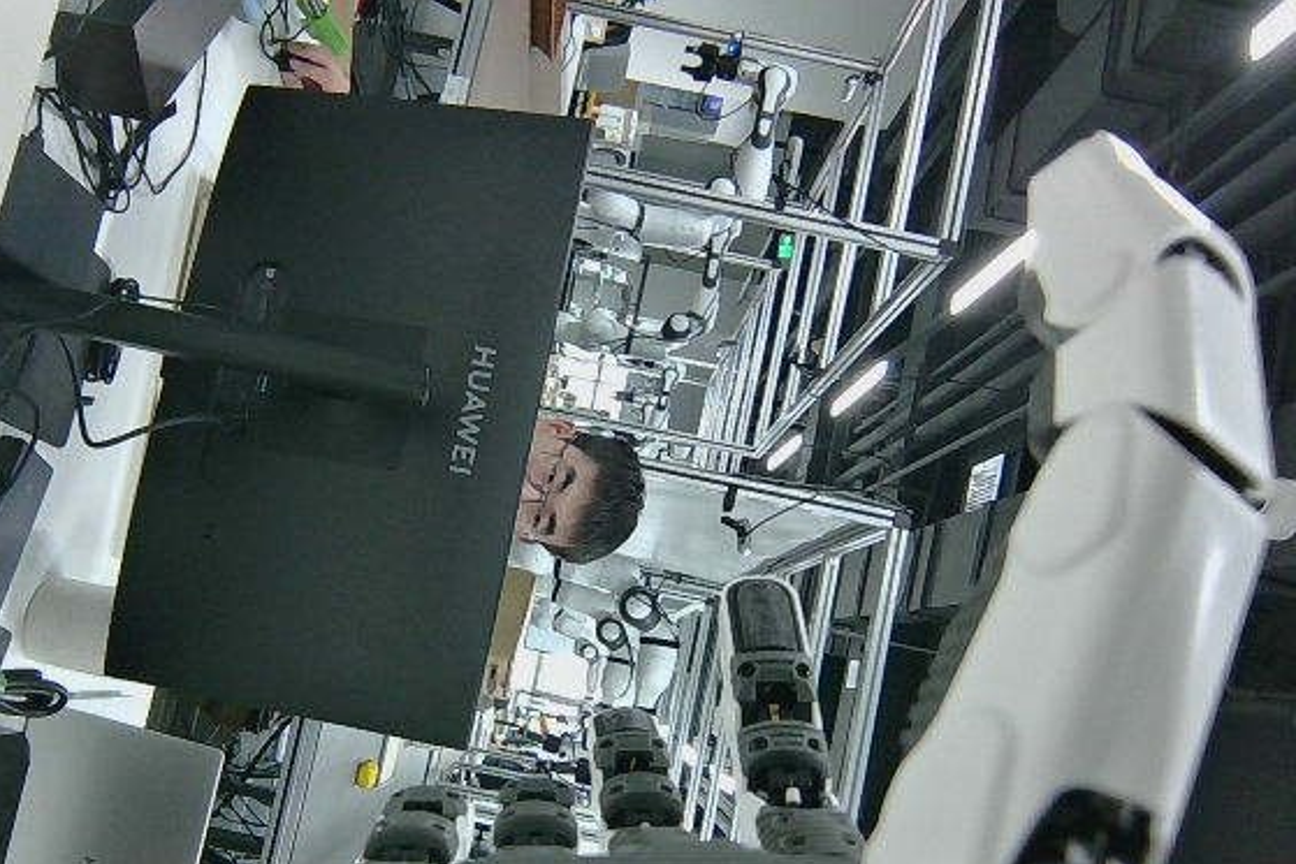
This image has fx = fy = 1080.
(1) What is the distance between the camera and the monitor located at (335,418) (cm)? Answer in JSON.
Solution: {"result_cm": 85.0}
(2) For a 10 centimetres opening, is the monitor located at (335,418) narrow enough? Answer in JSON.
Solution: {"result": false}
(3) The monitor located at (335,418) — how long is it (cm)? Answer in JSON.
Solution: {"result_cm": 50.9}
